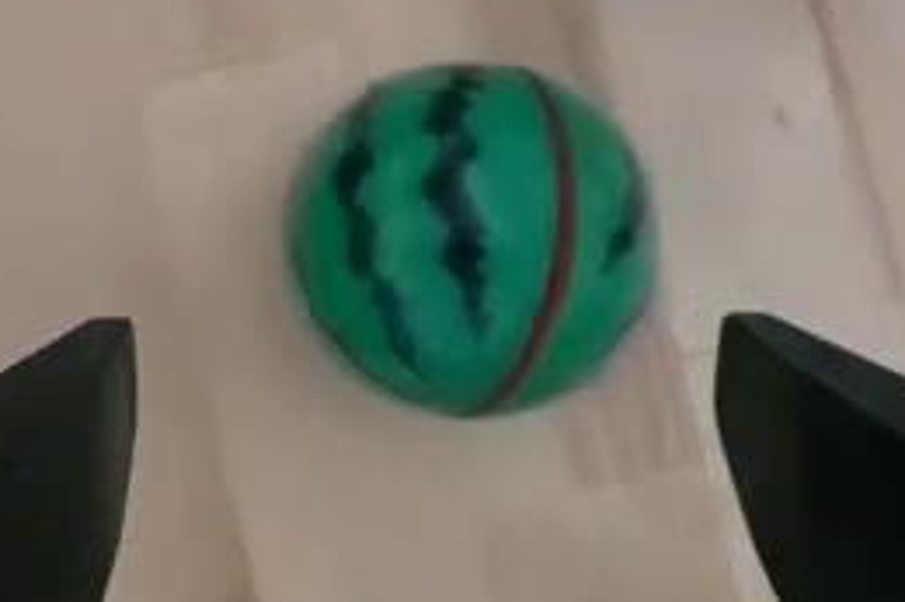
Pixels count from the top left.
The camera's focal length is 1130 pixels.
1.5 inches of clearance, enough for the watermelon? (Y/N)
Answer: N
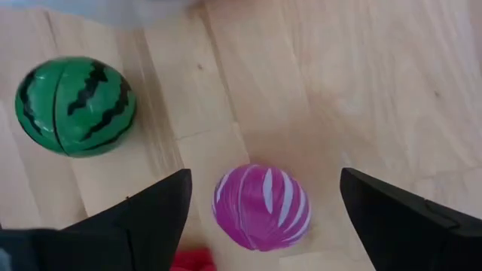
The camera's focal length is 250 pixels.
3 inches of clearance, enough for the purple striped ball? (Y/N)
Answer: Y
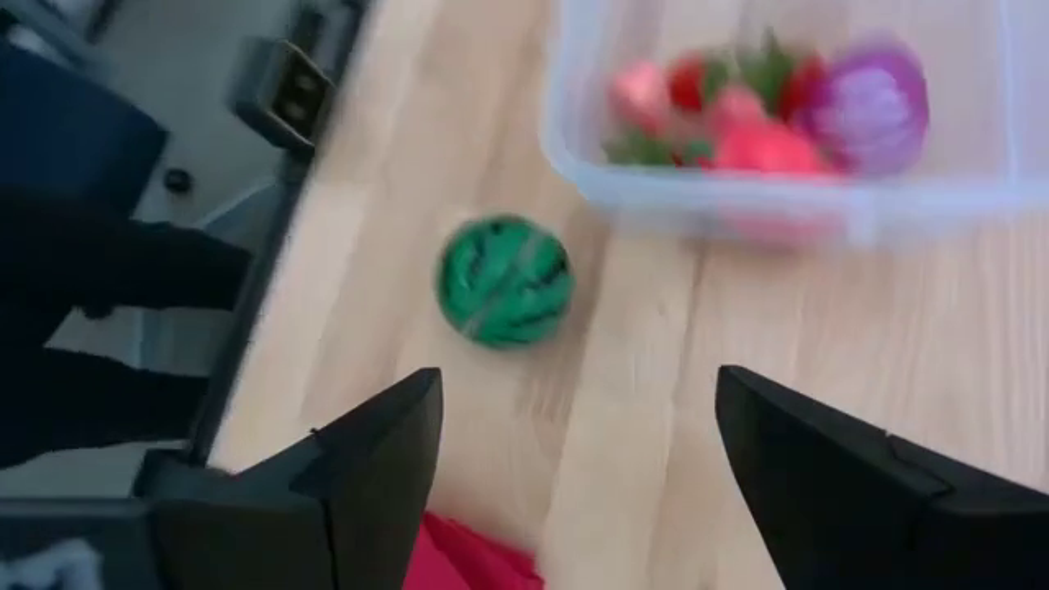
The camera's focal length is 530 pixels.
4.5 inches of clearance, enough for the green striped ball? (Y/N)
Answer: Y
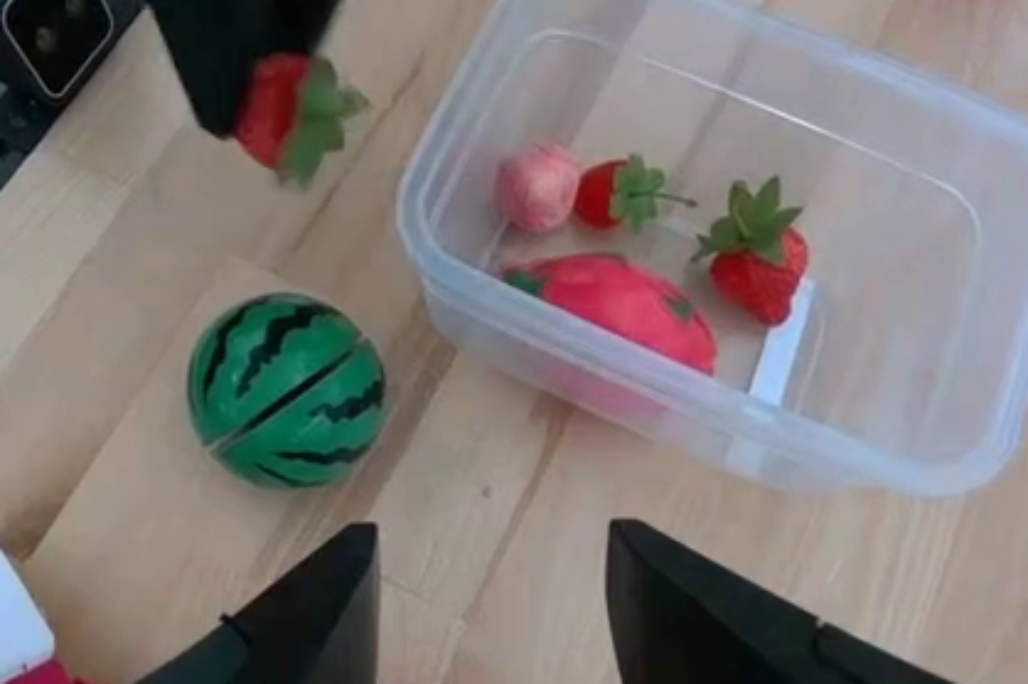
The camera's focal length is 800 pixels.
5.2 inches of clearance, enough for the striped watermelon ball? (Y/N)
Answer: Y
